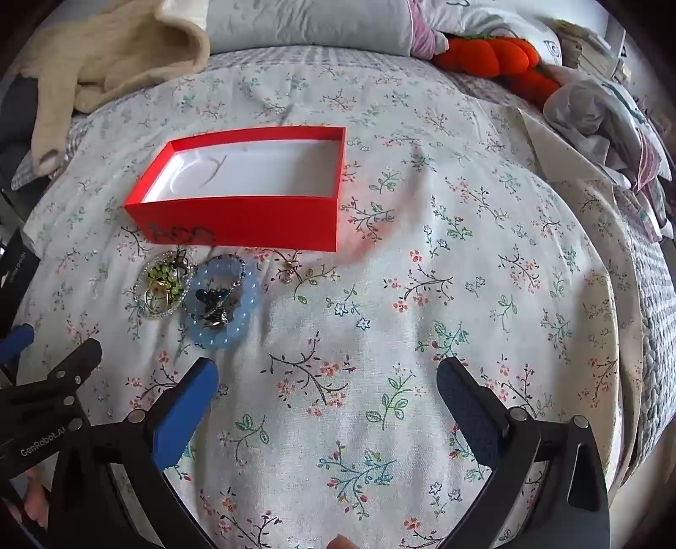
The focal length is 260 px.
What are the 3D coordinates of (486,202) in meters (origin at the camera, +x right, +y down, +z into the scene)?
(0.172, -0.093, 0.241)

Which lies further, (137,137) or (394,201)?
(137,137)

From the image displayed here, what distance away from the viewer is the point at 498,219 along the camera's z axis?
0.757 feet

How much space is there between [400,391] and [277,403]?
0.078m

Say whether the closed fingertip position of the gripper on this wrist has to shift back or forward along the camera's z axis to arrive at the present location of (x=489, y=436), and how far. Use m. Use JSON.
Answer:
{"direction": "back", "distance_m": 0.071}

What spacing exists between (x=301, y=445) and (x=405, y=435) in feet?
0.213

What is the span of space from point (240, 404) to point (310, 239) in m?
0.124

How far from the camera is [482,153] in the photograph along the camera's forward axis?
11.58 inches

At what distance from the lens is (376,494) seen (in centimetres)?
12.1

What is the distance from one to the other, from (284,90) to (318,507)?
52.2 centimetres

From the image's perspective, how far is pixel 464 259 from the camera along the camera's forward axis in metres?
0.206

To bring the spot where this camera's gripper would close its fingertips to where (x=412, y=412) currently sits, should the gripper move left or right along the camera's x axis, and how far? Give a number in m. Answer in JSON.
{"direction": "right", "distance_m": 0.051}

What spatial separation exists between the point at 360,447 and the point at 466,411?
8.6cm

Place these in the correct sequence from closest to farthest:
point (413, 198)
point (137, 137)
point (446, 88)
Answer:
point (413, 198) → point (137, 137) → point (446, 88)

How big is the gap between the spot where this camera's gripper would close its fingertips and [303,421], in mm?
48

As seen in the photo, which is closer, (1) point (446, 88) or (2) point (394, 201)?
(2) point (394, 201)

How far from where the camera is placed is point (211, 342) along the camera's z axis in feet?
0.552

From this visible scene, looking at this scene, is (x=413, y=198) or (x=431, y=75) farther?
(x=431, y=75)

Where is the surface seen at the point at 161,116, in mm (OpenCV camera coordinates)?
(-336, -335, 350)

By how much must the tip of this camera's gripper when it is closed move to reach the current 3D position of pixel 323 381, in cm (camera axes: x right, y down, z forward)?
(-0.6, 2.3, 2.4)

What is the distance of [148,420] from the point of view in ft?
0.190

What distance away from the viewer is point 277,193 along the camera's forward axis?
0.587 ft

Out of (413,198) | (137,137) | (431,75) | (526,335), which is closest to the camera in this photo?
(526,335)

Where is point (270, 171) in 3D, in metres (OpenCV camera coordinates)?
(-0.049, -0.093, 0.193)

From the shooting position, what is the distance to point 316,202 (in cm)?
15.4

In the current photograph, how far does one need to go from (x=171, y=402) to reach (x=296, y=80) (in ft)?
1.564

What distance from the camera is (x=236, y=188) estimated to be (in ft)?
0.615
